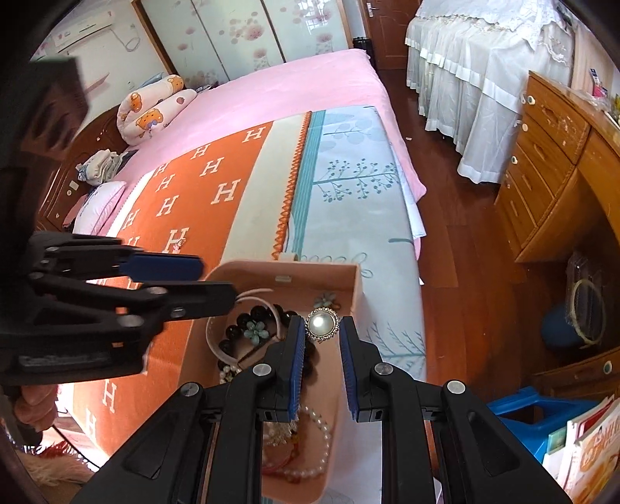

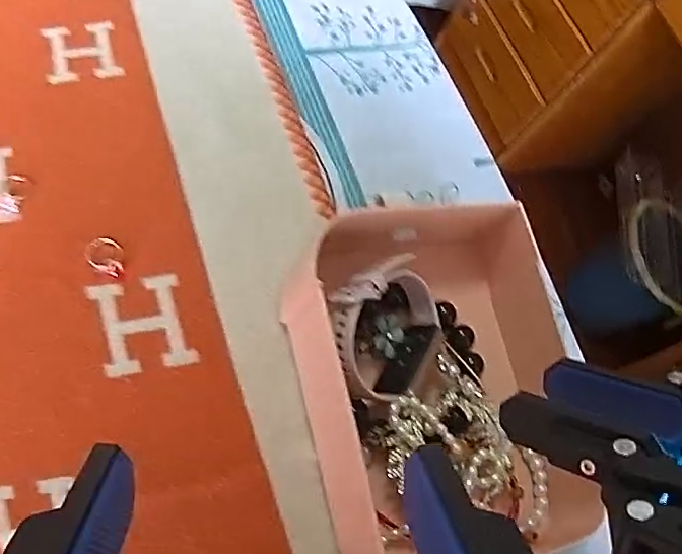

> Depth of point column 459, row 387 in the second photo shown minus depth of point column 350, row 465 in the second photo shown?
It's 52 millimeters deeper.
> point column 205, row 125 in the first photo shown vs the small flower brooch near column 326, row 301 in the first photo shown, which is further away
Farther: point column 205, row 125 in the first photo shown
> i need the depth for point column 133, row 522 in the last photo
249 millimeters from the camera.
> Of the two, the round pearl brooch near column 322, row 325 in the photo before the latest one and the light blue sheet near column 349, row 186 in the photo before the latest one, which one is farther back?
It would be the light blue sheet.
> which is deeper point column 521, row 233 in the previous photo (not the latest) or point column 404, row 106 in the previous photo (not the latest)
Point column 404, row 106 in the previous photo (not the latest) is further away.
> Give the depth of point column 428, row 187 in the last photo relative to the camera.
It's roughly 383 millimeters from the lens.
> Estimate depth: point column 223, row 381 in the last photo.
About 290 millimeters from the camera.
